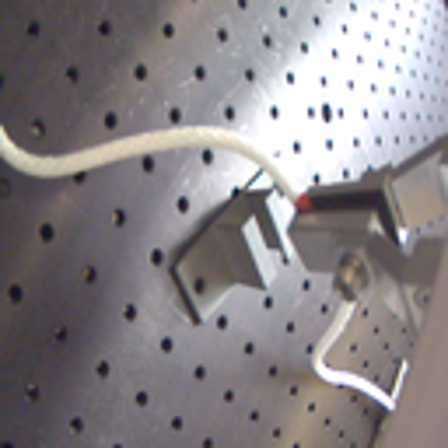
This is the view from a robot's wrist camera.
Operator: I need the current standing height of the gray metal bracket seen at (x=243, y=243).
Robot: 1.1 inches
